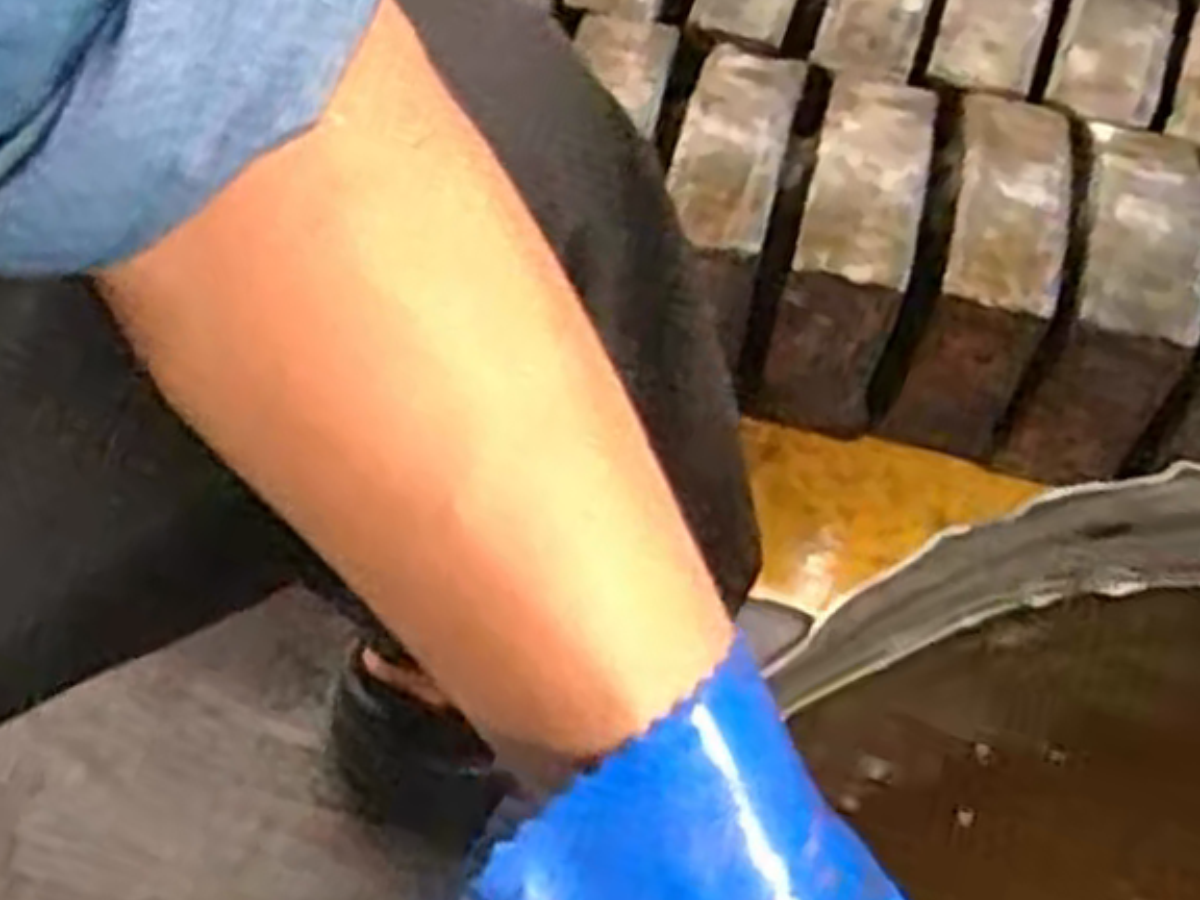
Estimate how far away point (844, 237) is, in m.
0.906
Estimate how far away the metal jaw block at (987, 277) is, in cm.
93.1
